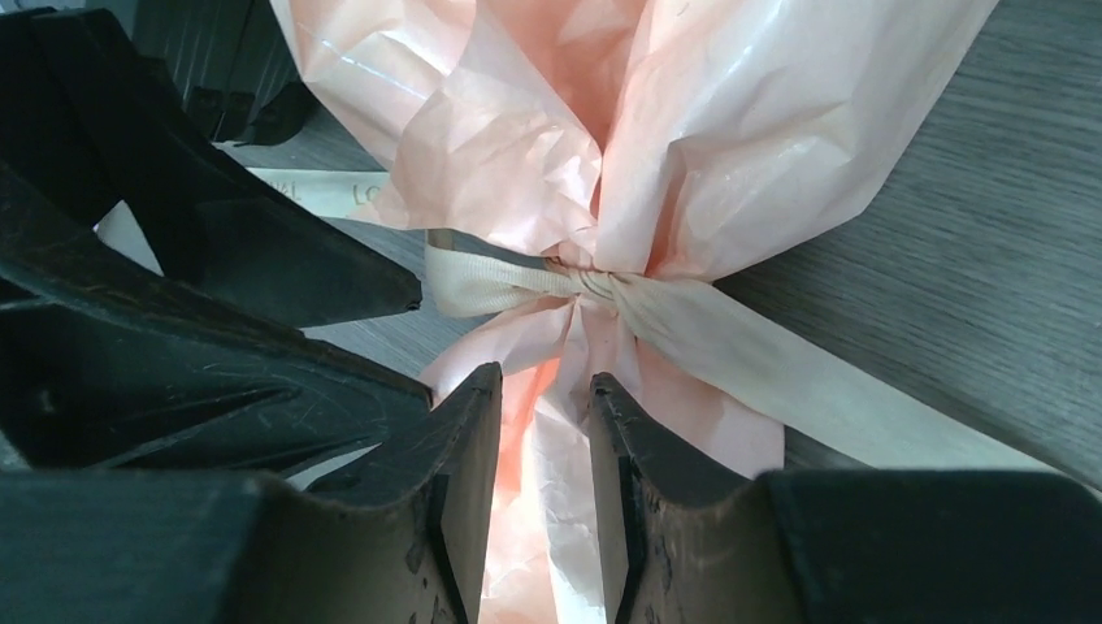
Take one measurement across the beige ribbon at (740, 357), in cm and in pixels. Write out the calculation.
Real size ≈ 18.8 cm
Edge pixels: (426, 245), (1053, 469)
Size in pixels = √((1053 − 426)² + (469 − 245)²) = 666 px
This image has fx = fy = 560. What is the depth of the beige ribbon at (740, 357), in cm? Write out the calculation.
Depth = focal length × real size ÷ size in pixels = 560 × 18.8 ÷ 666 = 15.8 cm
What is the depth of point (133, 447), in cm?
12.6
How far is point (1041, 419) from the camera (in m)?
0.154
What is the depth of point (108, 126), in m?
0.152
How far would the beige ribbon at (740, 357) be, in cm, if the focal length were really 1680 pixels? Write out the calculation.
Depth = focal length × real size ÷ size in pixels = 1680 × 18.8 ÷ 666 = 47.4 cm
